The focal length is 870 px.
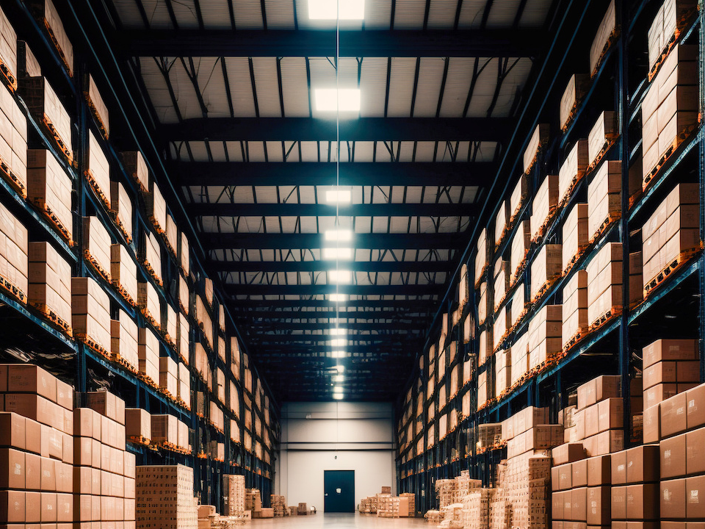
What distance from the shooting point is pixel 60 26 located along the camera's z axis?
41.1 ft

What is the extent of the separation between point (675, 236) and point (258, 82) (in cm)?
915

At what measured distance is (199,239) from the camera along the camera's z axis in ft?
79.7

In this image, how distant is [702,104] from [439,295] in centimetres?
2200

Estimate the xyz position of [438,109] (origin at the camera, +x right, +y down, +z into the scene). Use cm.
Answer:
(173, -312, 1755)

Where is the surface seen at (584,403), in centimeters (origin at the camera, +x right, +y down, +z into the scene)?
(338, 203, 1260)

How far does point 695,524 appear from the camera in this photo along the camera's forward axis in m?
7.77

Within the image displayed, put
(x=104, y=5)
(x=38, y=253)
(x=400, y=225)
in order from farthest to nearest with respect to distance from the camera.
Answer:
(x=400, y=225) > (x=104, y=5) > (x=38, y=253)

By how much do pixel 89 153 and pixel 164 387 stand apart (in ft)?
23.6

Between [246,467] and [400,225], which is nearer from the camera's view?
[400,225]

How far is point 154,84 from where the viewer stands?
54.1ft

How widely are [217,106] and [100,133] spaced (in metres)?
3.27

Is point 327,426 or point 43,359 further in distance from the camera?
point 327,426

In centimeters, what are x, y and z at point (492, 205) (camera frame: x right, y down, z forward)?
(341, -144, 2127)

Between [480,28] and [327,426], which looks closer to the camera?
[480,28]

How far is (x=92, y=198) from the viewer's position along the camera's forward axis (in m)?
14.0

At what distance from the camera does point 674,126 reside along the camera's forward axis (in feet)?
32.2

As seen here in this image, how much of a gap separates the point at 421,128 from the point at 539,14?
4.08 meters

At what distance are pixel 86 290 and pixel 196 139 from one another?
5.67m

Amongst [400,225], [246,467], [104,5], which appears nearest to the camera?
[104,5]

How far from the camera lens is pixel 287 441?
2148 inches

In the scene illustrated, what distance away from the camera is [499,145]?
63.1ft

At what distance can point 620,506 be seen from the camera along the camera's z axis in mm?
9736
